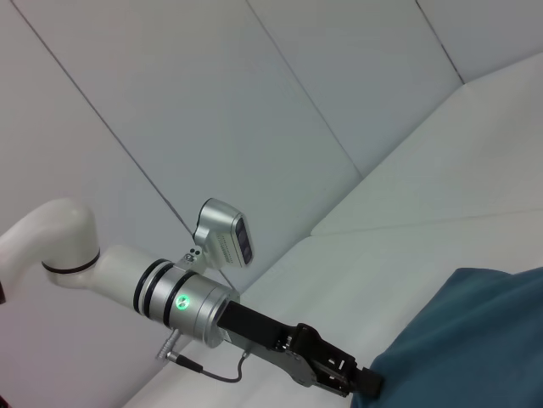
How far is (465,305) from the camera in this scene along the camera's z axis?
492mm

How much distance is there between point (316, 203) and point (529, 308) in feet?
2.307

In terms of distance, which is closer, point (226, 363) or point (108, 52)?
point (226, 363)

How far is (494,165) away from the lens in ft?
2.523

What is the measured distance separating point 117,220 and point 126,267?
41.2cm

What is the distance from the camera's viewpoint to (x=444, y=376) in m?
0.435

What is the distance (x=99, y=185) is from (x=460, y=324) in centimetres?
67.3

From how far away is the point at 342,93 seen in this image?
46.27 inches

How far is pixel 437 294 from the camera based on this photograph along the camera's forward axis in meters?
0.554

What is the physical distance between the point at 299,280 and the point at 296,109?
1.385 feet

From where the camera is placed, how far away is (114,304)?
3.001 feet

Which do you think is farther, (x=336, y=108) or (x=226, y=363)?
(x=336, y=108)

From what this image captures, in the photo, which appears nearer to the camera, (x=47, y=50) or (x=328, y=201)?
(x=47, y=50)

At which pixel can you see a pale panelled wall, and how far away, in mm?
[254, 102], 1075 mm

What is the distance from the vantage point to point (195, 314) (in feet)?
1.663

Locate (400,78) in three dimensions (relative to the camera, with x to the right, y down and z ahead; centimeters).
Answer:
(30.1, -30.9, 125.0)

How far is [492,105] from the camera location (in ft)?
3.374

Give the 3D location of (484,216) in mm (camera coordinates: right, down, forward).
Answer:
(262, 12, 650)
